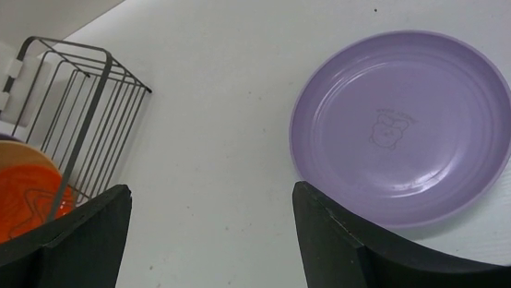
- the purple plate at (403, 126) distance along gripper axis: 16 centimetres
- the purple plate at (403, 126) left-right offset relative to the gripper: 18 centimetres to the right
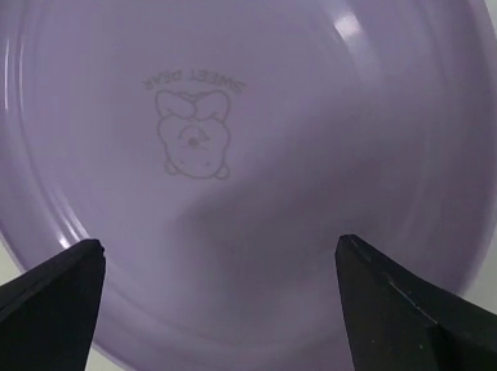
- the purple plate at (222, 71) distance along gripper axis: 6 centimetres
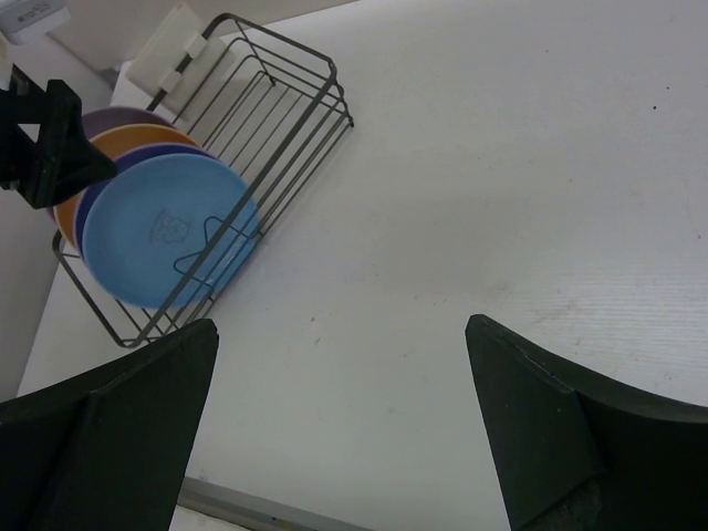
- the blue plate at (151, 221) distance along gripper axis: 27 centimetres
